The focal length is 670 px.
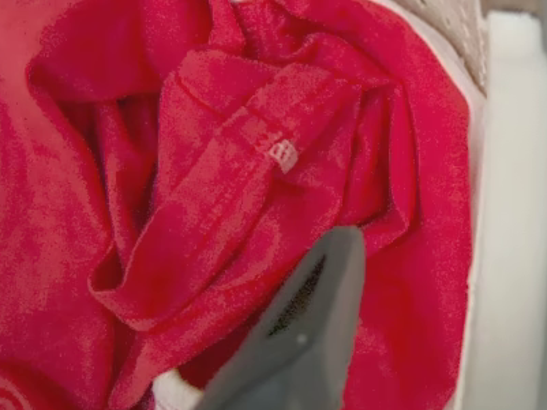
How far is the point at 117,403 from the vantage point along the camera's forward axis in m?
0.263

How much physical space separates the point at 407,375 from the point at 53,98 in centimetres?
14.8

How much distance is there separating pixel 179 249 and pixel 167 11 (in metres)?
0.084

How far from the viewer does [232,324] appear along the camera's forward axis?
0.234 m

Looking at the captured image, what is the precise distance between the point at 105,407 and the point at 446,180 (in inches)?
5.78

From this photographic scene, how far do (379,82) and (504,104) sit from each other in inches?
4.32

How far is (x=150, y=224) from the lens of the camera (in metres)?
0.242

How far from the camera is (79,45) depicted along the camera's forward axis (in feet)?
0.824

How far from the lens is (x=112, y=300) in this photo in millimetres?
240

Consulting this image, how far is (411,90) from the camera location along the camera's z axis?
232 mm

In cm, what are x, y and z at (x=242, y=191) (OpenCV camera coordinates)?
(-1.0, -0.5, 23.8)

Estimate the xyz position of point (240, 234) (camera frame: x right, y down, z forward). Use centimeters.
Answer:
(-1.0, 1.0, 24.0)

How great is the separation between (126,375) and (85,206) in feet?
0.199

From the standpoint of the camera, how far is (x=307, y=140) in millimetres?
237

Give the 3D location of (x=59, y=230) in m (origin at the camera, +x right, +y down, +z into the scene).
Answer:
(-0.070, 0.009, 0.261)

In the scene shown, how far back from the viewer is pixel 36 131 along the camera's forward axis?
258mm

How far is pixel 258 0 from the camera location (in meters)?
0.249
